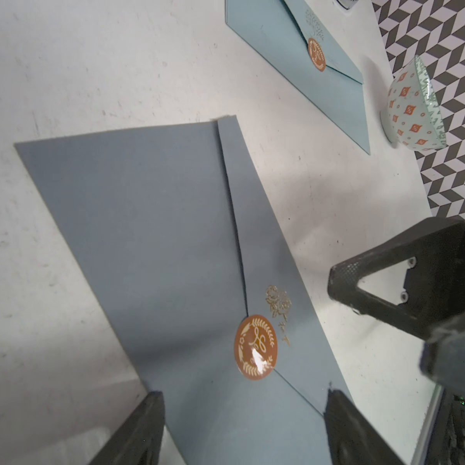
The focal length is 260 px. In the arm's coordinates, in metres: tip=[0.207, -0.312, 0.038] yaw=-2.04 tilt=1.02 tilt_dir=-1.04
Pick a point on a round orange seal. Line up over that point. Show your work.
Round orange seal: pixel (254, 349)
Going straight down, the gripper lands at: (196, 389)
Offset right in the picture ≈ 0.035 m
Offset up in the picture ≈ 0.015 m
Picture right, in the arm's axes = (cos(yaw), sin(yaw)) = (cos(-2.04), sin(-2.04)) = (-0.452, -0.892)
Picture up, in the arm's axes = (-sin(yaw), cos(yaw)) = (0.892, -0.452)
Move = offset right · picture right + offset up · picture up = 0.035 · (-0.452, -0.892) + 0.015 · (0.892, -0.452) = (-0.002, -0.038) m
Goal = tip + move = (0.207, -0.312) + (-0.002, -0.038) = (0.205, -0.350) m
Distance to move = √((-0.002)² + (-0.038)²) = 0.038 m
Already lined up (within 0.02 m)? 0.038 ≥ 0.02, so no
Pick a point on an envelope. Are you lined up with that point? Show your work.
Envelope: pixel (278, 26)
Going straight down, the gripper lands at: (196, 389)
Offset right in the picture ≈ 0.059 m
Offset up in the picture ≈ 0.256 m
Picture right, in the arm's axes = (cos(yaw), sin(yaw)) = (cos(-2.04), sin(-2.04)) = (-0.452, -0.892)
Picture up, in the arm's axes = (-sin(yaw), cos(yaw)) = (0.892, -0.452)
Move = offset right · picture right + offset up · picture up = 0.059 · (-0.452, -0.892) + 0.256 · (0.892, -0.452) = (0.202, -0.168) m
Goal = tip + move = (0.207, -0.312) + (0.202, -0.168) = (0.409, -0.480) m
Distance to move = √(0.202² + (-0.168)²) = 0.263 m
Lined up (within 0.02 m)? 0.263 ≥ 0.02, so no
